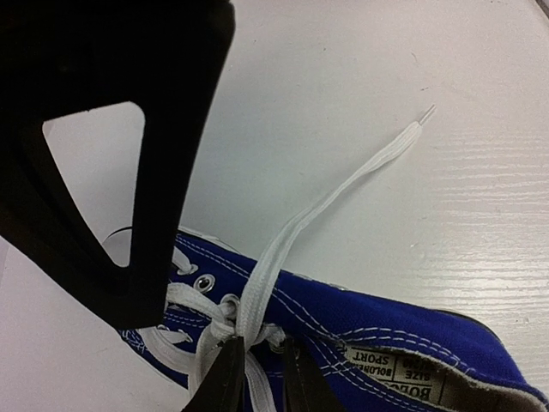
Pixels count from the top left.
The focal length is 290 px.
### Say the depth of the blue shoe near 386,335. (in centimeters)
7.7 cm.

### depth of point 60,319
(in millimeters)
229 mm.

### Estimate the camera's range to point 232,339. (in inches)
3.4 in.

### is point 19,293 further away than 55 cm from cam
No.

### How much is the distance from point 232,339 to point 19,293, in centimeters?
39.1 cm.

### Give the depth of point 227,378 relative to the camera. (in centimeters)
6.6 cm.

